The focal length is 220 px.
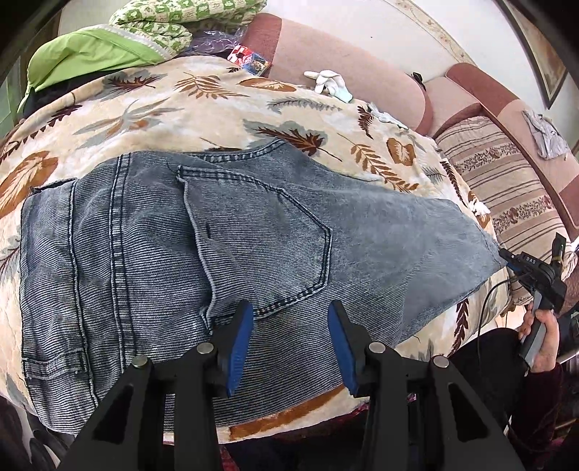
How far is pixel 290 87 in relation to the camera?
472 millimetres

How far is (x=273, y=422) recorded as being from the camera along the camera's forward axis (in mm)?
132

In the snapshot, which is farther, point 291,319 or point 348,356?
point 291,319

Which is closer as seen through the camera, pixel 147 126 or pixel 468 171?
pixel 147 126

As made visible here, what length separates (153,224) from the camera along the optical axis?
0.114m

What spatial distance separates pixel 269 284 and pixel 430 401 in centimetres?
11.5

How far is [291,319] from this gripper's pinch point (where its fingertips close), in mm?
13

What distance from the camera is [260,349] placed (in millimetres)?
115

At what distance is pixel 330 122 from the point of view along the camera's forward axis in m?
0.401

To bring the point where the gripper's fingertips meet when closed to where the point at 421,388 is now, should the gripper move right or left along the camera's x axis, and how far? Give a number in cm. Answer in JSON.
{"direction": "right", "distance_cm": 5.1}

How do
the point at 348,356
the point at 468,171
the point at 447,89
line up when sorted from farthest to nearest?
1. the point at 447,89
2. the point at 468,171
3. the point at 348,356

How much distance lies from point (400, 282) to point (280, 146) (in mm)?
185

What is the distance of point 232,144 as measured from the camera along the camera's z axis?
0.820ft

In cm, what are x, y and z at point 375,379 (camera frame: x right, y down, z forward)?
(3.0, 4.5, 6.4)

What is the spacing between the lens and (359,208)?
227 mm

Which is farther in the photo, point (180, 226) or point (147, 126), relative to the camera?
point (147, 126)

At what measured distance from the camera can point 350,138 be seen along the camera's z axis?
15.42 inches

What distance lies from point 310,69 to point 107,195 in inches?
25.64

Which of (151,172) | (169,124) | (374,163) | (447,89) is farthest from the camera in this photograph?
(447,89)

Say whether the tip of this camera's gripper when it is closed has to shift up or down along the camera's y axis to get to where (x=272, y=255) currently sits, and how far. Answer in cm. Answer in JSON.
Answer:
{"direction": "up", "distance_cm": 3.0}

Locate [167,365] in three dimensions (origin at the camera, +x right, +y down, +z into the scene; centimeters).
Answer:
(-4.7, 4.4, 6.8)

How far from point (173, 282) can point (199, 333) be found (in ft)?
0.104

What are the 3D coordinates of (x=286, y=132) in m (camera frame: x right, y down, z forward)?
(-0.003, -0.182, 0.313)

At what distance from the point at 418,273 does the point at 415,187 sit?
25.9 centimetres

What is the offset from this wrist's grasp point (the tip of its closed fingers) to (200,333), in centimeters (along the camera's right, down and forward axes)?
(-4.8, 1.2, -2.1)

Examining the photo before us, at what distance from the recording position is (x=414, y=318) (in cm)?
18.0

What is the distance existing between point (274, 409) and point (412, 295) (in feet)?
0.529
